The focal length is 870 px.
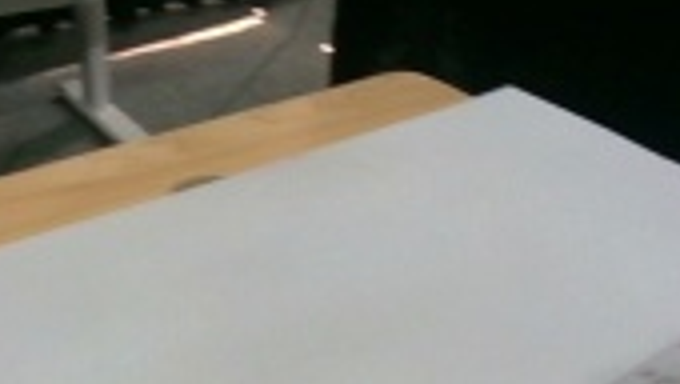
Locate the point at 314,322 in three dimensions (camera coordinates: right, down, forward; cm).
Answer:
(-1.2, 5.8, 38.5)

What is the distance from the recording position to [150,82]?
210.3cm

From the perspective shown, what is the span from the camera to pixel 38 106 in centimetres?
194.5

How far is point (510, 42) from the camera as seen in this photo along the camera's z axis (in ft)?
4.712

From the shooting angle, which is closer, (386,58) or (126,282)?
(126,282)

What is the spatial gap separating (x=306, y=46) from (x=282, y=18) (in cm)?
22.3

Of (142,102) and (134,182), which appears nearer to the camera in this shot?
(134,182)

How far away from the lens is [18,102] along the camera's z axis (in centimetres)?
195.0

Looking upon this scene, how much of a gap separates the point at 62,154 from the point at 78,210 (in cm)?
134.9

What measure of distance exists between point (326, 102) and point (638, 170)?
0.223m

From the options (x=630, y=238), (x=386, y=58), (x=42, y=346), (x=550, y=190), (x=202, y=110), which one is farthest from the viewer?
(x=202, y=110)

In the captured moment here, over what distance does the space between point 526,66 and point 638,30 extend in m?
0.291

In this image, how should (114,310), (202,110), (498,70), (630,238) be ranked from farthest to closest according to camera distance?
(202,110) > (498,70) > (630,238) > (114,310)

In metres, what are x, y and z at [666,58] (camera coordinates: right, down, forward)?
(0.393, -0.159, 1.081)

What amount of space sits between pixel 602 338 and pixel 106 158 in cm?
31.2

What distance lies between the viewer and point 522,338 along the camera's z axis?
1.271 feet

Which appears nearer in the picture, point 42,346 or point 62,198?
point 42,346

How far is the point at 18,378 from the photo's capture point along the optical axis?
0.334 metres

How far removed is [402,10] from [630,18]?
525 millimetres

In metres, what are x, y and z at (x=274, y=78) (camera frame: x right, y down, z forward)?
(-0.165, -0.277, 2.204)

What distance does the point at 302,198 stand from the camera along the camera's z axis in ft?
1.566

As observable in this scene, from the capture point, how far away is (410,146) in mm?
544

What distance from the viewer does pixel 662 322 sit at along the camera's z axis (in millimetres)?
409
